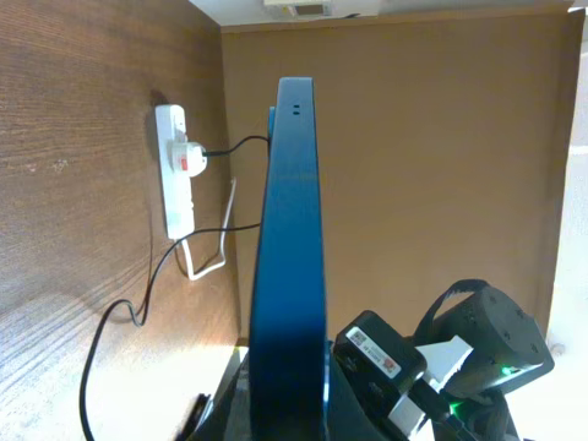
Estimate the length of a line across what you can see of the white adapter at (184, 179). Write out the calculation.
True size ≈ 20.2 cm
Opposite edges: (177, 106), (190, 232)
Size in the image = √((190 − 177)² + (232 − 106)²) = 127 px
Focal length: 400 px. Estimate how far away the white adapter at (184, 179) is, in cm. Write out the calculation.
Distance = focal length × true size ÷ size in the image = 400 × 20.2 ÷ 127 = 63.6 cm
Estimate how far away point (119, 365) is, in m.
0.484
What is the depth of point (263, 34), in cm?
92.6
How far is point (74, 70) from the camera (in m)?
0.403
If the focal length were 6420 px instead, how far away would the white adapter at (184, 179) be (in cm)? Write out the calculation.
Distance = focal length × true size ÷ size in the image = 6420 × 20.2 ÷ 127 = 1021.1 cm
